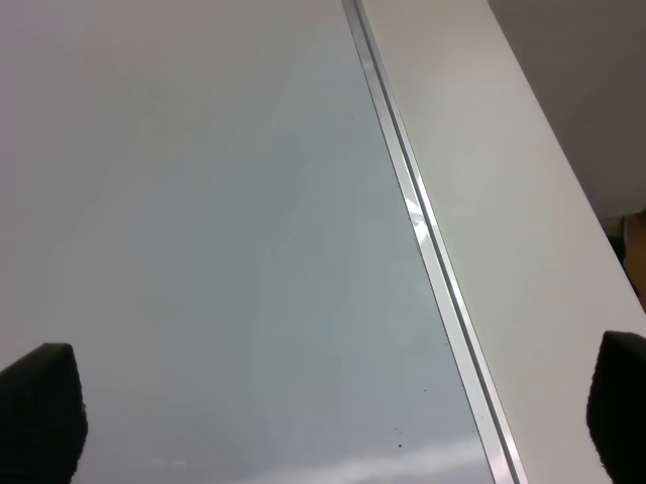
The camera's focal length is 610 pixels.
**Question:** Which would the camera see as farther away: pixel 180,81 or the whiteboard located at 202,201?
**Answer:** pixel 180,81

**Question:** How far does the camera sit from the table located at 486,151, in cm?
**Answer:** 48.4

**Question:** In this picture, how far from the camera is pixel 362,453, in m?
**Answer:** 0.348

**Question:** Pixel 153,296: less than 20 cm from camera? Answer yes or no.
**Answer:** no

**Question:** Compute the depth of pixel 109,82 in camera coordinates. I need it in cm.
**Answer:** 52.5

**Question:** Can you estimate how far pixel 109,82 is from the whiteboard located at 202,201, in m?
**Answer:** 0.161

